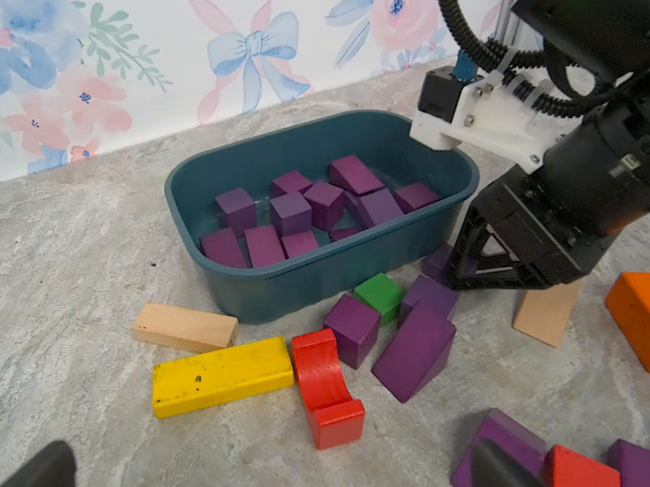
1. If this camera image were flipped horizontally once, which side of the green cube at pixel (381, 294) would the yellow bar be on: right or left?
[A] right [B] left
A
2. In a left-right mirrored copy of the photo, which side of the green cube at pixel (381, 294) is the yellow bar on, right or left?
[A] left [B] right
B
